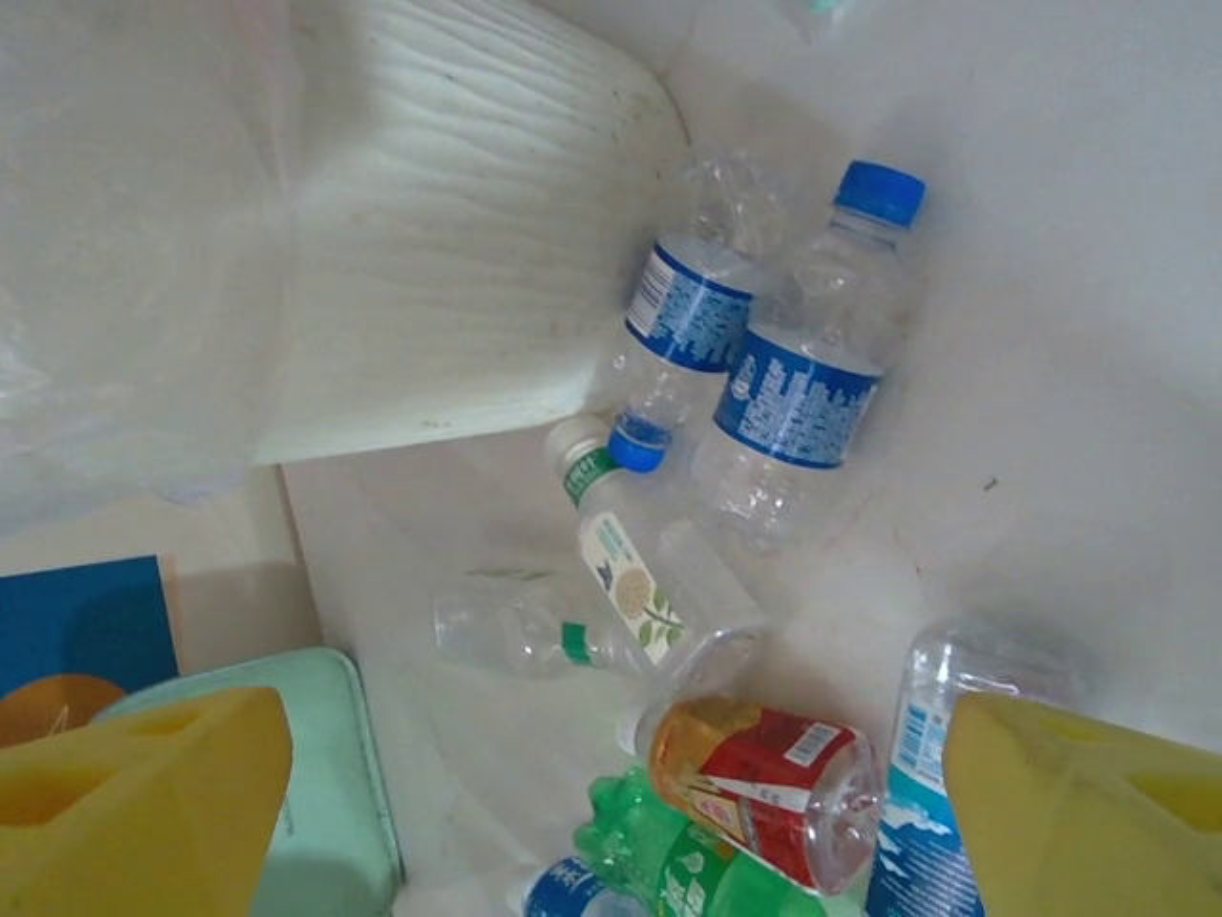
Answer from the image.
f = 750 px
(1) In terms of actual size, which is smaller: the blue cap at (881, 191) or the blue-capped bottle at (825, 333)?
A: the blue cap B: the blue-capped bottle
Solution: A: the blue cap
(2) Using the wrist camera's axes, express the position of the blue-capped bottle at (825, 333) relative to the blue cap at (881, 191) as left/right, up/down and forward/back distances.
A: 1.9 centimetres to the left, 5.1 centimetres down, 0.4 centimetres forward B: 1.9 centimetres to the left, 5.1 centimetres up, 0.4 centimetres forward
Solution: A: 1.9 centimetres to the left, 5.1 centimetres down, 0.4 centimetres forward
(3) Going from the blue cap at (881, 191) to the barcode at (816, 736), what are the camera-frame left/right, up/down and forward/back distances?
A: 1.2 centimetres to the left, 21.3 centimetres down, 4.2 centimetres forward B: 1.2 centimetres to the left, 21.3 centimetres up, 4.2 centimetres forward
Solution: A: 1.2 centimetres to the left, 21.3 centimetres down, 4.2 centimetres forward
